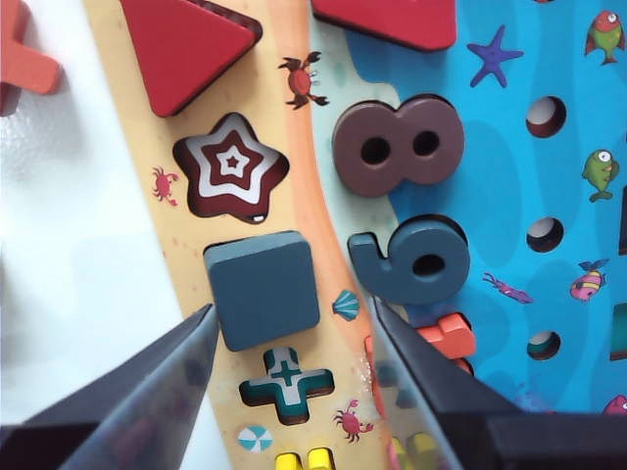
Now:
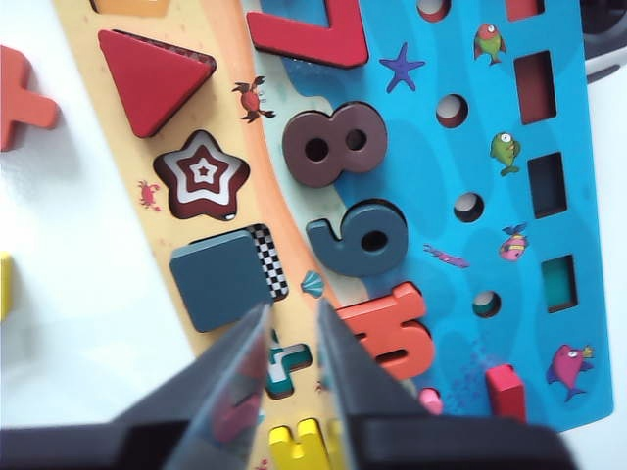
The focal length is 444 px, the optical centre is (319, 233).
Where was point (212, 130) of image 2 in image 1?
[248, 114]
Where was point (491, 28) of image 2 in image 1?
[612, 18]
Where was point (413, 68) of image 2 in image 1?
[508, 58]
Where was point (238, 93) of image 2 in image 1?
[286, 71]
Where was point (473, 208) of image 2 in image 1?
[548, 235]
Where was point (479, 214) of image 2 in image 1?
[555, 244]
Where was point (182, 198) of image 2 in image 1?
[204, 192]
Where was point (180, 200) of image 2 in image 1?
[202, 194]
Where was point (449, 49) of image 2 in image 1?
[555, 40]
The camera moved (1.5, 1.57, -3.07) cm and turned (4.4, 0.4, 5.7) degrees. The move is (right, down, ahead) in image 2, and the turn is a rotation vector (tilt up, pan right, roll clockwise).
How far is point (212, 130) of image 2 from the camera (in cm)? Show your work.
Same point in image 1: (248, 114)
Lens distortion: small
With the camera's turn undone = (248, 114) rotated by (-4.4, -0.4, -5.7) degrees = (236, 157)
Shift in y = 157 − 130 = 27 px
Pixels from centre = 157 − 233 = -76 px
Depth = (focal length × move down − pixels from centre × move ahead) ÷ shift = (444 × 1.57 − (-76) × (-3.07)) ÷ 27 = (697.08 − 233.32) ÷ 27 = 463.76 ÷ 27 = 17.2 cm
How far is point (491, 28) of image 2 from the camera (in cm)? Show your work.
Same point in image 1: (612, 18)
Lens distortion: small
With the camera's turn undone = (612, 18) rotated by (-4.4, -0.4, -5.7) degrees = (577, 33)
Shift in x = 577 − 491 = 86 px
Pixels from centre = 577 − 319 = 258 px
Depth = (focal length × move right − pixels from centre × move ahead) ÷ shift = (444 × 1.5 − 258 × (-3.07)) ÷ 86 = (666 − (-792.06)) ÷ 86 = 1458.06 ÷ 86 = 17.0 cm
